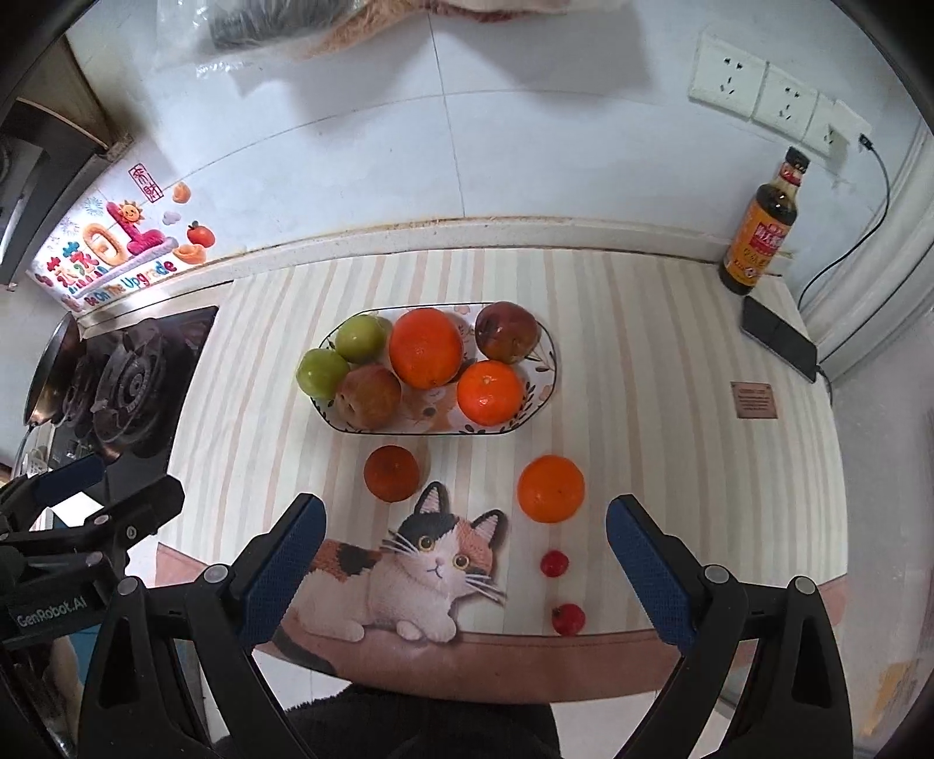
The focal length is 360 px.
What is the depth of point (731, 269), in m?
0.388
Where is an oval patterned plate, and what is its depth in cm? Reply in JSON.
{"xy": [546, 374], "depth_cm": 36.8}
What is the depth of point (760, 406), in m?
0.343
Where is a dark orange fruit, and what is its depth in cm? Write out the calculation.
Location: (391, 473)
Edge pixels: (371, 453), (413, 495)
Apparent size = √((413 - 371)² + (495 - 453)²) = 59 px
Physical size ≈ 5.5 cm
Distance = focal length · physical size / apparent size = 360 · 5.5 / 59 = 33.6 cm
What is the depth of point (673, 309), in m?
0.410
